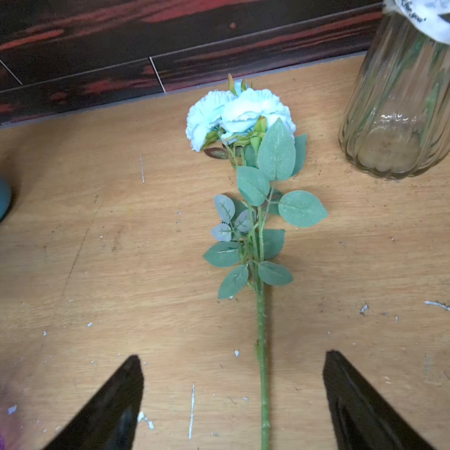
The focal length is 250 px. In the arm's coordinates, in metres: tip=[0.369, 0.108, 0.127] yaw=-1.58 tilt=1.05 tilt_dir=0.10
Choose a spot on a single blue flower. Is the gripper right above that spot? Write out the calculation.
Single blue flower: pixel (242, 113)
Where the gripper would land: (256, 383)
Error right in the picture ≈ 0.004 m
Error up in the picture ≈ 0.209 m
Picture right, in the arm's axes = (cos(yaw), sin(yaw)) = (cos(-1.58), sin(-1.58)) = (-0.009, -1.000)
Picture up, in the arm's axes = (-sin(yaw), cos(yaw)) = (1.000, -0.009)
Move = error right × picture right + error up × picture up = 0.004 × (-0.009, -1.000) + 0.209 × (1.000, -0.009) = (0.209, -0.006) m
New position = tip + move = (0.369, 0.108) + (0.209, -0.006) = (0.578, 0.102) m
Distance to move = √(0.209² + (-0.006)²) = 0.209 m
Lined up (within 0.02 m)? 0.209 ≥ 0.02, so no
